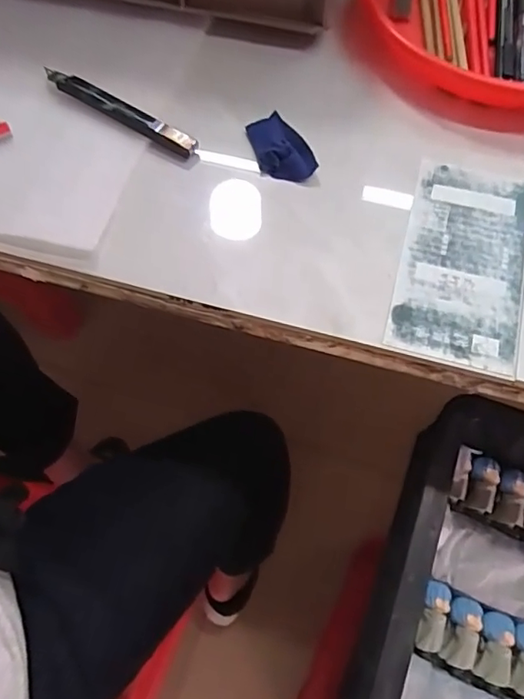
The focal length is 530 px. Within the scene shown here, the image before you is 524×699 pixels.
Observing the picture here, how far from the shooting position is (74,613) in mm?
425

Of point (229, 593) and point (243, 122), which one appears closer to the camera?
point (243, 122)

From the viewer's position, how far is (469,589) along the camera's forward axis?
1.479 ft

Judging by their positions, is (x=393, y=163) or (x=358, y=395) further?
(x=358, y=395)

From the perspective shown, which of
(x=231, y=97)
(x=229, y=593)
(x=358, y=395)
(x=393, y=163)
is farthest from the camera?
(x=358, y=395)

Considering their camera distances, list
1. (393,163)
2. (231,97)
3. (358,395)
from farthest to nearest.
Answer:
(358,395) > (231,97) > (393,163)

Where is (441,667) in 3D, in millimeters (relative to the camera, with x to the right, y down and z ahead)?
(149, 263, 441)

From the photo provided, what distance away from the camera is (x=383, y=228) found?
366mm

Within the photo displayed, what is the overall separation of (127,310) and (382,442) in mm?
543

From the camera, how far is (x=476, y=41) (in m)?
0.44

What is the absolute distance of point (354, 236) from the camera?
365mm

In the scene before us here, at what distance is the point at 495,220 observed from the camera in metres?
0.36

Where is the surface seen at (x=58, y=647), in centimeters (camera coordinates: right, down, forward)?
(-15.9, 23.3, 41.6)

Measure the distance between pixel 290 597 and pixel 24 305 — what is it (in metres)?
0.73

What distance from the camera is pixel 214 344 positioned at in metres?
1.02

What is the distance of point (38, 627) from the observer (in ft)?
1.36

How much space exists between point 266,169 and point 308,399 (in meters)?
0.69

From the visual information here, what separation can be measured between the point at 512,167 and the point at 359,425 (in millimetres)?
690

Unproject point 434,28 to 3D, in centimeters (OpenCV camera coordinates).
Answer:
(14.6, -27.3, 45.2)

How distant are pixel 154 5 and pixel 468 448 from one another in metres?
0.47

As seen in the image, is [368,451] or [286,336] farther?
[368,451]

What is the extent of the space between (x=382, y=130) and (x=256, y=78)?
11.8 cm

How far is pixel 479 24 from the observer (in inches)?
17.91
